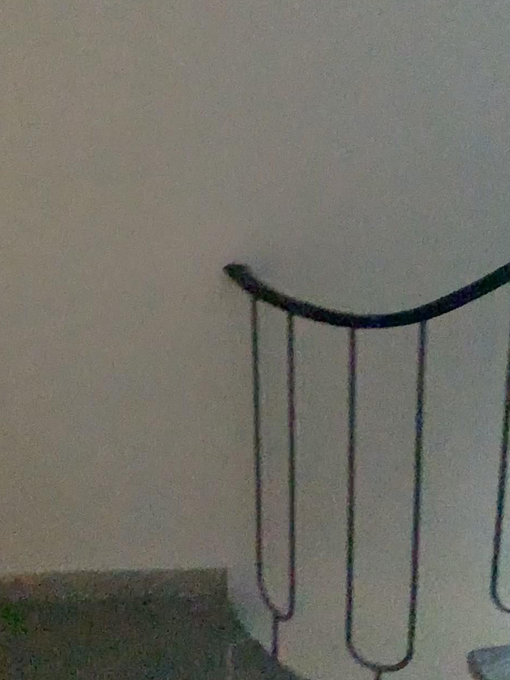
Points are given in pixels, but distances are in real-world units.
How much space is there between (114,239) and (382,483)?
3.10 ft

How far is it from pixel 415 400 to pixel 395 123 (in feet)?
2.28

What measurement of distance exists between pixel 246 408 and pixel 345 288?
39 cm

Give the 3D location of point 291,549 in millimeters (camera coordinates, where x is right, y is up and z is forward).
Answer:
(94, -543, 2354)

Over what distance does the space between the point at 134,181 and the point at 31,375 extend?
0.56 metres

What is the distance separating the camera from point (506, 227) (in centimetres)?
209

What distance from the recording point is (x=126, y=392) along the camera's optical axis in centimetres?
220

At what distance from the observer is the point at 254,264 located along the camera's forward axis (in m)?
2.10

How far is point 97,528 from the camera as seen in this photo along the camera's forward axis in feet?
7.68

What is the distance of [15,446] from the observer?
2.24 metres

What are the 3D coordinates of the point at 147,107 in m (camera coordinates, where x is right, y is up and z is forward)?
(-0.24, 0.53, 1.94)

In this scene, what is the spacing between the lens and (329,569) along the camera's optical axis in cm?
242

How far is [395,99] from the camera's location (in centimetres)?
196

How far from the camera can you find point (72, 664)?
215cm

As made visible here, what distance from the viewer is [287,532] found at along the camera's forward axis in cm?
234

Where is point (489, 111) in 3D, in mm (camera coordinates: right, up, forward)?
(531, 517, 1982)
